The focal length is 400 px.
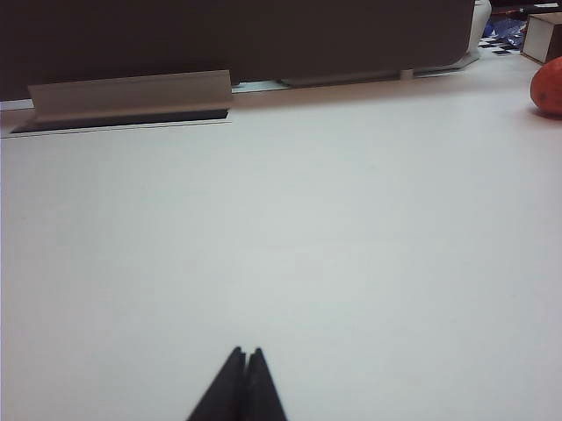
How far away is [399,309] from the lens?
286mm

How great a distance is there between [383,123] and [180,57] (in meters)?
0.392

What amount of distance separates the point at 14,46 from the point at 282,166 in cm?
58.7

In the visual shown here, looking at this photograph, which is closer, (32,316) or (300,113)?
(32,316)

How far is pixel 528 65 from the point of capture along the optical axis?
0.780 m

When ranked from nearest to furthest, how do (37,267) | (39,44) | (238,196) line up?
(37,267) < (238,196) < (39,44)

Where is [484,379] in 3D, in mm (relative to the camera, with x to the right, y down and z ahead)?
(117, 100, 236)

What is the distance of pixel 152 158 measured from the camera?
550mm

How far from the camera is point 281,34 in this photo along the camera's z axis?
27.61 inches

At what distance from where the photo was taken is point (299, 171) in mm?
479

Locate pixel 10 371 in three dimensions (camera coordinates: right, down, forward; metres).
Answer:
(-0.185, 0.109, 0.268)

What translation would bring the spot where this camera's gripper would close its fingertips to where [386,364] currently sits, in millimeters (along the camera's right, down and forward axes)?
(72, 60, 154)

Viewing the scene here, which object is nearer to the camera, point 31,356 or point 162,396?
point 162,396

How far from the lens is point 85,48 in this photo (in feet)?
2.362

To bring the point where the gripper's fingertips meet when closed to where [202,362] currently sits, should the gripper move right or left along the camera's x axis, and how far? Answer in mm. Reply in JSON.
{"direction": "left", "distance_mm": 46}

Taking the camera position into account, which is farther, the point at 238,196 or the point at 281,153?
the point at 281,153

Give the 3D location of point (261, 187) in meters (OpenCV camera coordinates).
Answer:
(-0.028, -0.025, 0.453)

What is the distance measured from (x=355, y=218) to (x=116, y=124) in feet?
1.605

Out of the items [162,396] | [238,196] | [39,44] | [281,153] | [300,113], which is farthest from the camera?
[39,44]

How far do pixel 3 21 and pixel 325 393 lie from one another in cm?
81.7

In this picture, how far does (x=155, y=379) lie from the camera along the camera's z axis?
0.254 metres

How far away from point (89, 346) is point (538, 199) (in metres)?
0.411

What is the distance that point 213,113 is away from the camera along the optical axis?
2.263ft

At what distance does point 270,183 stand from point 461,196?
203 mm

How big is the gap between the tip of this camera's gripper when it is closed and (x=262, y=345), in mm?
182

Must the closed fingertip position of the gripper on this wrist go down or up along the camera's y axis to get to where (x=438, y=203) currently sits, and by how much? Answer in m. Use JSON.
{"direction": "up", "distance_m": 0.042}

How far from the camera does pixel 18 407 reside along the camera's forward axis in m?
0.244
